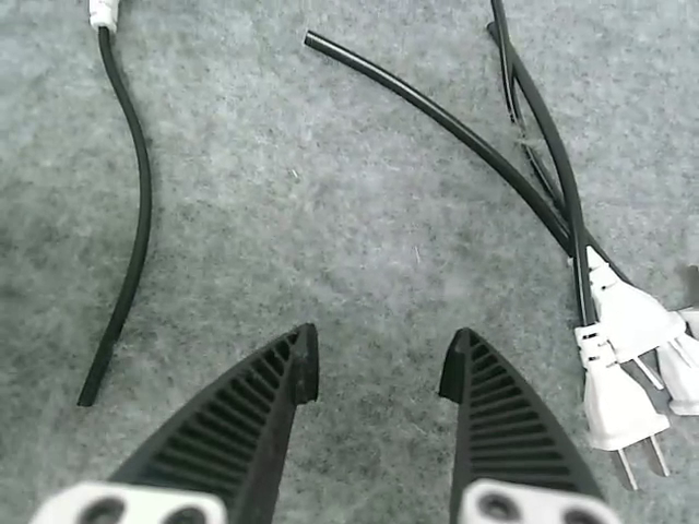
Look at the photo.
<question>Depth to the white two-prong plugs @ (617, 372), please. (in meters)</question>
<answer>approx. 0.164 m</answer>
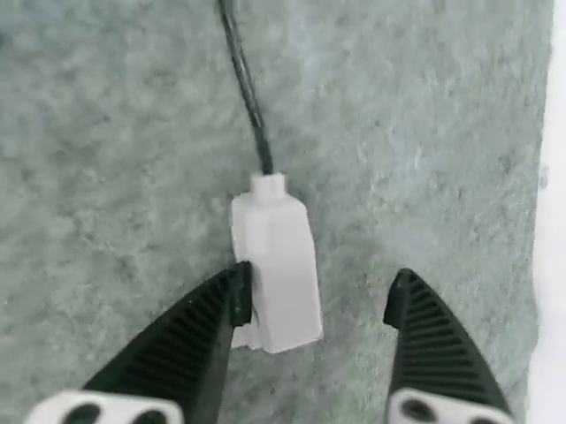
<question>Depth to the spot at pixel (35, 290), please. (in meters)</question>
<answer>approx. 0.114 m</answer>
